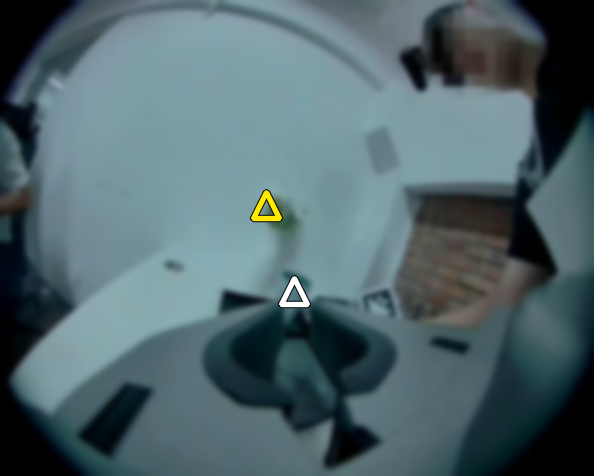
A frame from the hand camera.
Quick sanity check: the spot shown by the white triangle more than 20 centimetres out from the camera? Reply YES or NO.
YES
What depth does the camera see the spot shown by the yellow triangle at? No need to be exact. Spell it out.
forty-eight centimetres
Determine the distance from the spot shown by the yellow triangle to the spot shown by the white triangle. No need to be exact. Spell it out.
thirty-two centimetres
